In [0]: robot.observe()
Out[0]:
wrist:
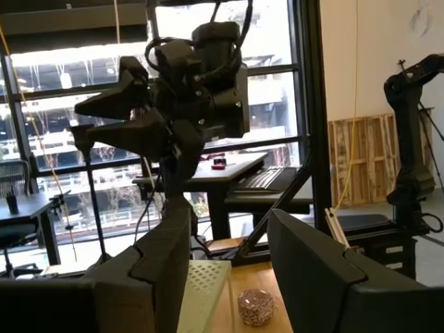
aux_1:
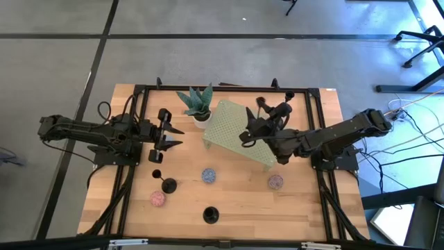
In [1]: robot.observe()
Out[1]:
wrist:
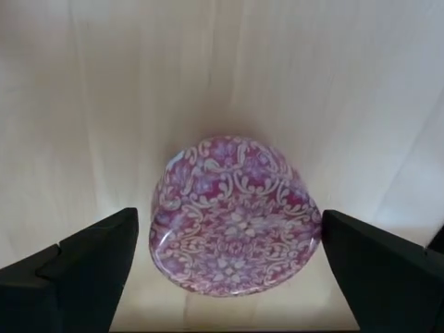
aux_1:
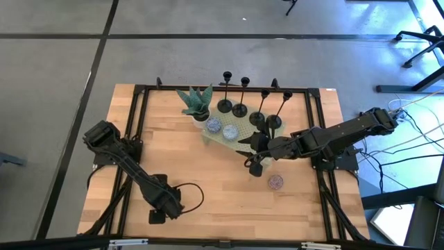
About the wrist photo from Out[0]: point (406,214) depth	2.6 ft
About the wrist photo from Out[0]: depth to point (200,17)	11.2 ft
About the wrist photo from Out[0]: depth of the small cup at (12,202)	6.2 ft
